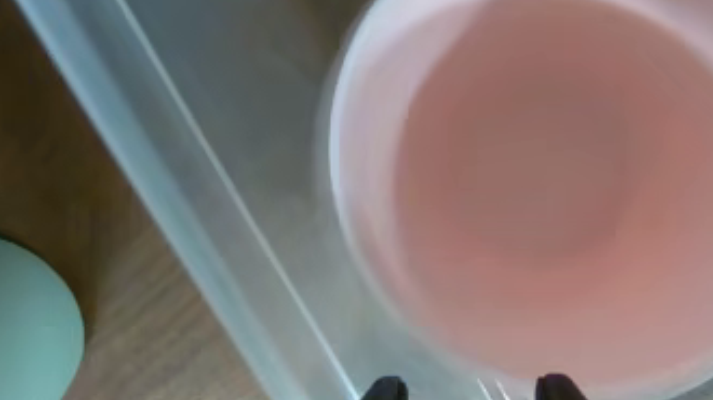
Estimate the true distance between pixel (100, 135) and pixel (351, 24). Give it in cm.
about 7.6 centimeters
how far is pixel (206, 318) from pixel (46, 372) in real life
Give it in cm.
about 4.3 centimeters
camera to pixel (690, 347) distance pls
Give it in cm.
about 11.5 centimeters
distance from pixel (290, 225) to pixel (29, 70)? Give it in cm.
about 8.1 centimeters
